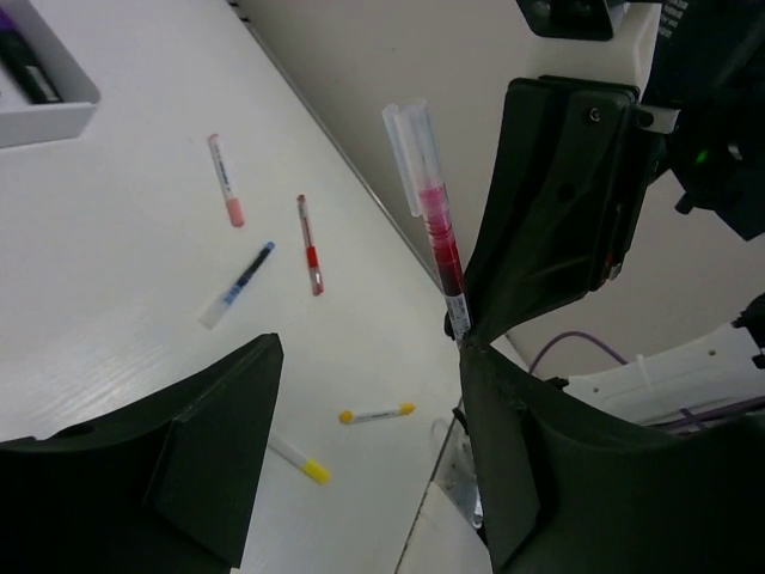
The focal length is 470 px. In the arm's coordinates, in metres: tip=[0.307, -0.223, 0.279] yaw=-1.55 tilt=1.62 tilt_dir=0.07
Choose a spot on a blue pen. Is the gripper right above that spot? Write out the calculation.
Blue pen: at (224, 301)
Spot straight below the gripper: (81, 539)
Gap right in the image ≈ 0.039 m
Gap up in the image ≈ 0.220 m
Image right, in the arm's axes = (cos(yaw), sin(yaw)) = (cos(-1.55), sin(-1.55)) = (0.021, -1.000)
Image up, in the arm's axes = (-sin(yaw), cos(yaw)) = (1.000, 0.021)
Move = gap right × image right + gap up × image up = 0.039 × (0.021, -1.000) + 0.220 × (1.000, 0.021) = (0.221, -0.034) m
Target = tip + move = (0.307, -0.223) + (0.221, -0.034) = (0.528, -0.257) m
Length of the move = √(0.221² + (-0.034)²) = 0.224 m
Lined up (within 0.02 m)? 0.224 ≥ 0.02, so no
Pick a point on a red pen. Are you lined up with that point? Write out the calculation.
Red pen: at (312, 256)
Spot straight below the gripper: (81, 539)
Gap right in the image ≈ 0.126 m
Gap up in the image ≈ 0.345 m
Image right, in the arm's axes = (cos(yaw), sin(yaw)) = (cos(-1.55), sin(-1.55)) = (0.021, -1.000)
Image up, in the arm's axes = (-sin(yaw), cos(yaw)) = (1.000, 0.021)
Move = gap right × image right + gap up × image up = 0.126 × (0.021, -1.000) + 0.345 × (1.000, 0.021) = (0.348, -0.119) m
Target = tip + move = (0.307, -0.223) + (0.348, -0.119) = (0.655, -0.342) m
Length of the move = √(0.348² + (-0.119)²) = 0.368 m
Lined up (within 0.02 m)? 0.368 ≥ 0.02, so no
